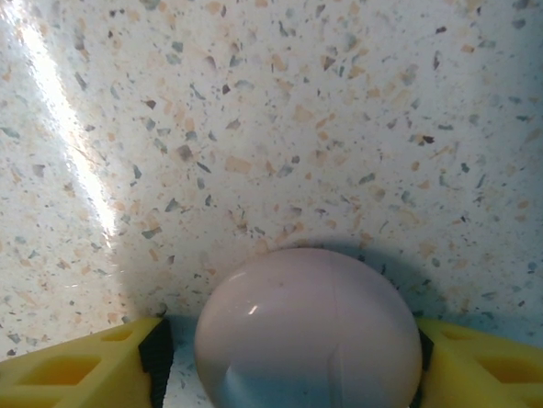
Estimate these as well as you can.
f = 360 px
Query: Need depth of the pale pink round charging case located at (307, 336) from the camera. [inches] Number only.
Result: 2.7
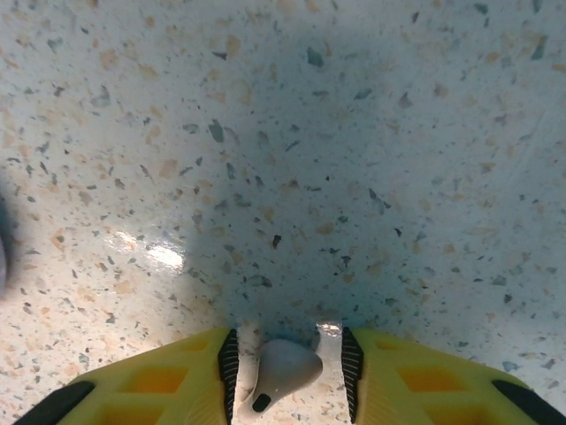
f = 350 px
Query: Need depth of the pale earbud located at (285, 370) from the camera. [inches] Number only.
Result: 3.4
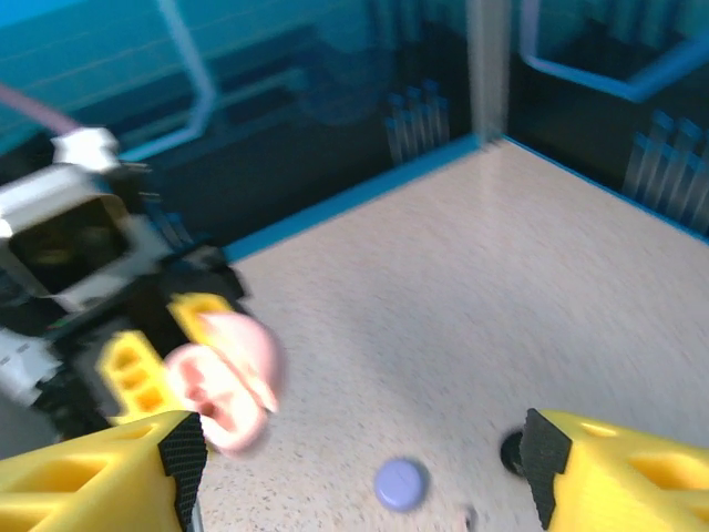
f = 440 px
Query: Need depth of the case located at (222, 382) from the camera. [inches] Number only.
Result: 6.5
